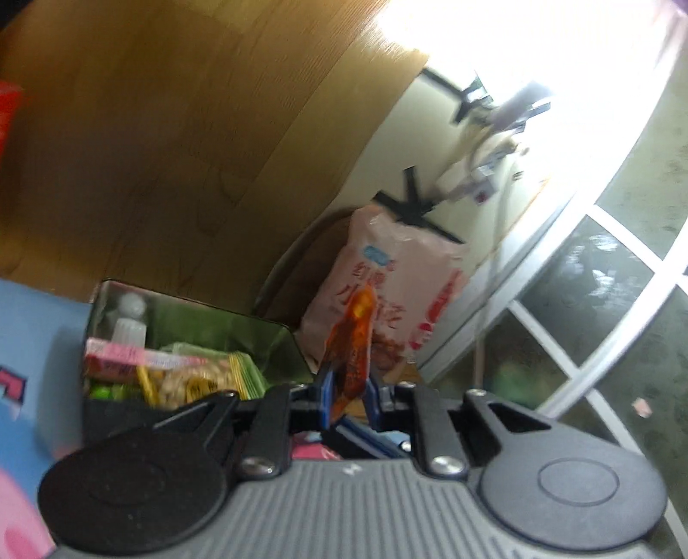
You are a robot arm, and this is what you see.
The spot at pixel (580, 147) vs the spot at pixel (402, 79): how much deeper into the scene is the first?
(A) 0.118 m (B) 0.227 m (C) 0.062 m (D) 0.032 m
(B) 0.227 m
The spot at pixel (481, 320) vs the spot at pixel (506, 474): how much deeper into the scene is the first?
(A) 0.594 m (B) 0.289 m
(A) 0.594 m
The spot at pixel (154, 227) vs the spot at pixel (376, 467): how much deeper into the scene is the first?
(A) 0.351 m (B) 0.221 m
(B) 0.221 m
